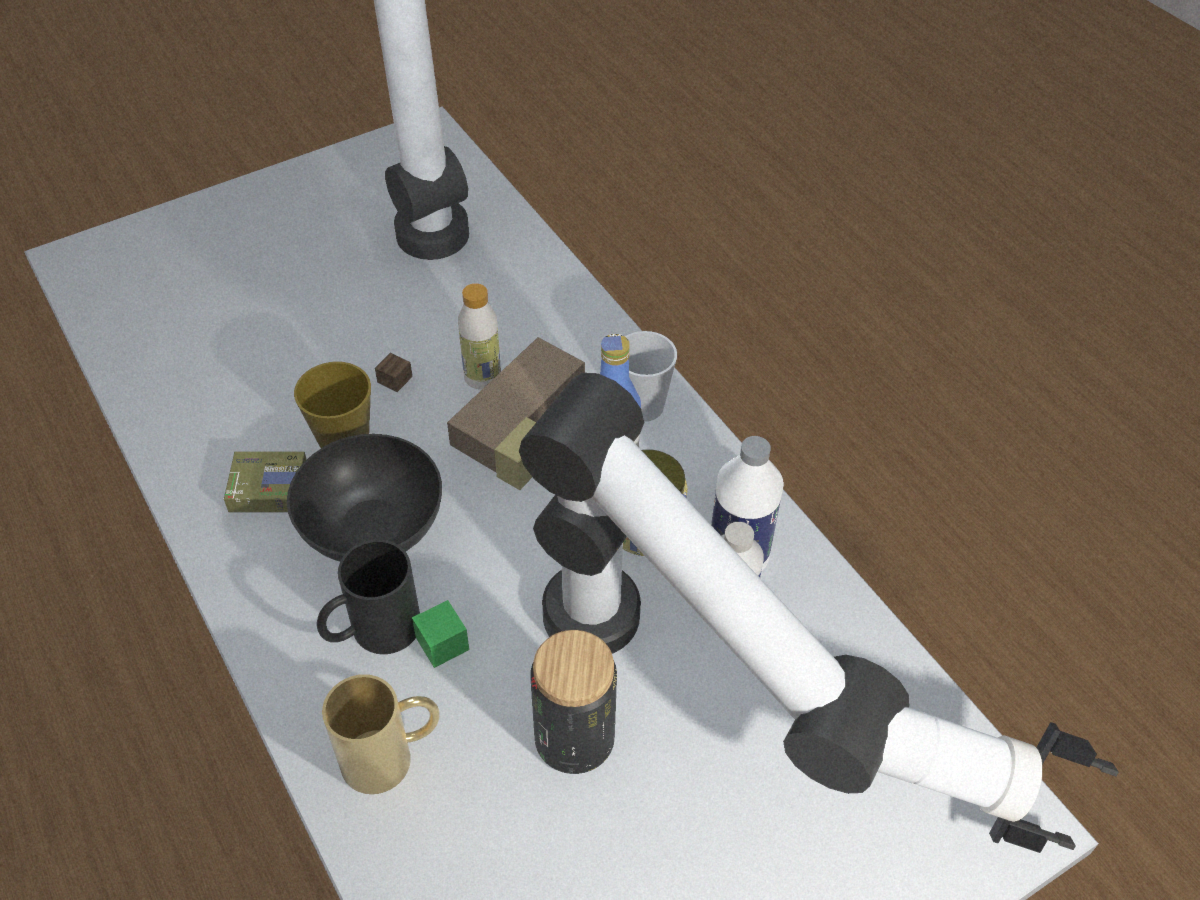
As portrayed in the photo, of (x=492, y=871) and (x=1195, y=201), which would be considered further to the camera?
(x=1195, y=201)

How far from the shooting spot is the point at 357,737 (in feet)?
4.226

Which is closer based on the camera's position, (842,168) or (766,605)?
(766,605)

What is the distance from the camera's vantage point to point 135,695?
2133 millimetres

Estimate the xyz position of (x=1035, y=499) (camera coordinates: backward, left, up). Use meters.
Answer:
(-2.413, -0.829, -0.094)

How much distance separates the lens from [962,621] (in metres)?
2.240

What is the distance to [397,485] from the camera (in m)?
1.483

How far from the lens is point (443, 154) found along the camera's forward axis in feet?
5.455

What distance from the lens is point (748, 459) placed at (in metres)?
1.291

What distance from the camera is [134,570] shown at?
90.26 inches

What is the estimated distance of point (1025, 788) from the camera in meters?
1.088

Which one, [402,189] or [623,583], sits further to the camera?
[402,189]

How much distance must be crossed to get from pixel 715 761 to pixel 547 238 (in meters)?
0.811

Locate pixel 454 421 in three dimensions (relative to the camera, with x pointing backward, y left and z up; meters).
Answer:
(-1.504, 0.173, 0.034)

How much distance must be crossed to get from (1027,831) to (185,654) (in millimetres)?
1519

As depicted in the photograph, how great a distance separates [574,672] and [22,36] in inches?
116.70

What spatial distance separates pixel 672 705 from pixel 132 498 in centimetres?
145.3

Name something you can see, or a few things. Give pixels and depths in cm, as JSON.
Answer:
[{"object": "cup", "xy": [650, 361], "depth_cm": 156.0}, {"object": "mug", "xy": [366, 717], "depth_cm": 126.9}]
